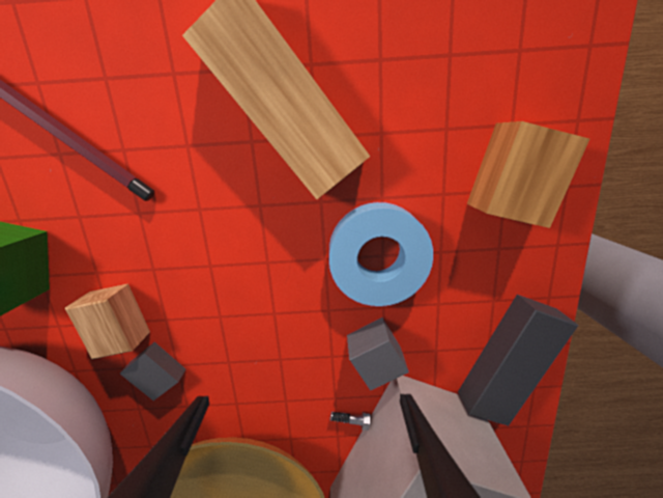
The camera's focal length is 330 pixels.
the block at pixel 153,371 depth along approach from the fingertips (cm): 9.7
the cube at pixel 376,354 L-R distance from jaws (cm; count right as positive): +4.3
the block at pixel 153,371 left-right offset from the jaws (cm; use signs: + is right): -12.1
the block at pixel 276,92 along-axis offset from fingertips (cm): 8.5
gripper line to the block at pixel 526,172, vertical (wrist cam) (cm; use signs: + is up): +8.3
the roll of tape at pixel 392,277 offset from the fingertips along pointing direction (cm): 9.4
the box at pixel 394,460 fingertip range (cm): 12.7
